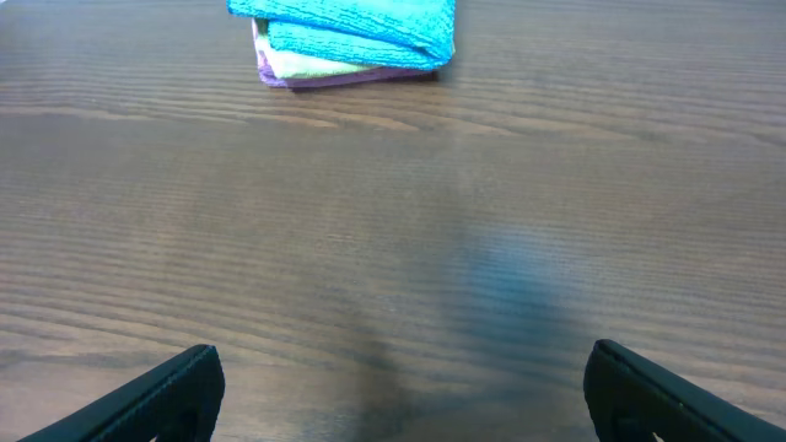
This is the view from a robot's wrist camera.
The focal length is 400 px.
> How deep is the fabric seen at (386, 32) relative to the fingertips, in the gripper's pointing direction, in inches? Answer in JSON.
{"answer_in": 9.3}
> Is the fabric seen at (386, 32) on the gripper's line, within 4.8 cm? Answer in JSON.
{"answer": false}
